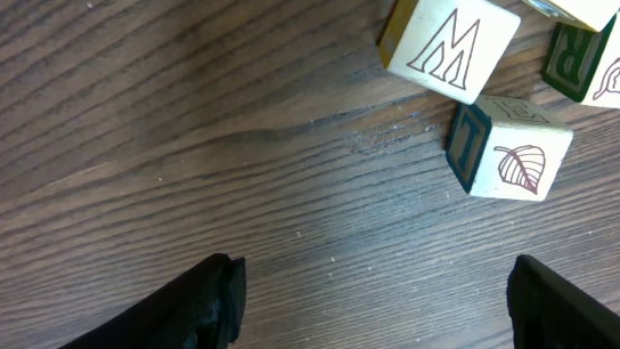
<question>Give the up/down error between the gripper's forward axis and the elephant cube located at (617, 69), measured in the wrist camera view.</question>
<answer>1.7 inches up</answer>
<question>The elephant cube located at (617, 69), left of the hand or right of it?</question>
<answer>right</answer>
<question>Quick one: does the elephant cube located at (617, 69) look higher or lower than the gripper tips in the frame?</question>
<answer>higher</answer>
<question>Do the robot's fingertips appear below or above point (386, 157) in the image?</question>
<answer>below</answer>
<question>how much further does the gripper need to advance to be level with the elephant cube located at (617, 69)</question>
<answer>approx. 1.7 inches</answer>
